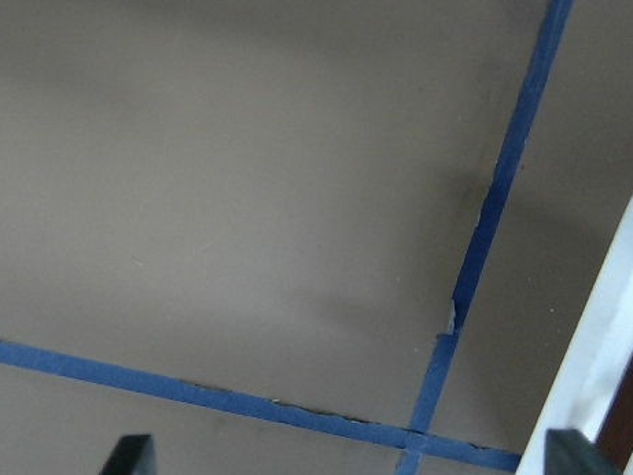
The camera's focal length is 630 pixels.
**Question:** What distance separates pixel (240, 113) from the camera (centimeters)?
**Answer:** Roughly 26.0 cm from the viewpoint.

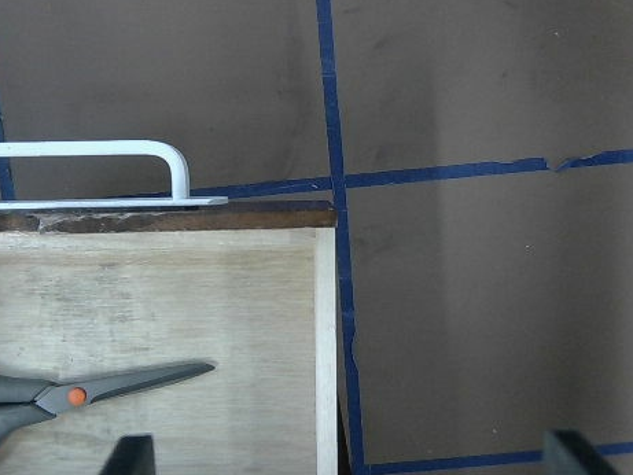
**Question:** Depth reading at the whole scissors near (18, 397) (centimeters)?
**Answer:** Depth: 35.9 cm.

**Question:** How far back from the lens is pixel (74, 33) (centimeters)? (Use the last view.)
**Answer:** 43.9 cm, roughly.

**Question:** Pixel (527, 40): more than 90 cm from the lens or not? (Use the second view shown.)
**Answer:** No.

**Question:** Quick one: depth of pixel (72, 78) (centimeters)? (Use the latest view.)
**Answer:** Roughly 44.6 cm from the viewpoint.

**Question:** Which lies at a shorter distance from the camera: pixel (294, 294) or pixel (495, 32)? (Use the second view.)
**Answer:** Pixel (294, 294) sits closer.

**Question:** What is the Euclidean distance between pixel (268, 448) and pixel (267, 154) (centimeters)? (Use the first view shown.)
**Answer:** Somewhere around 13.6 cm.

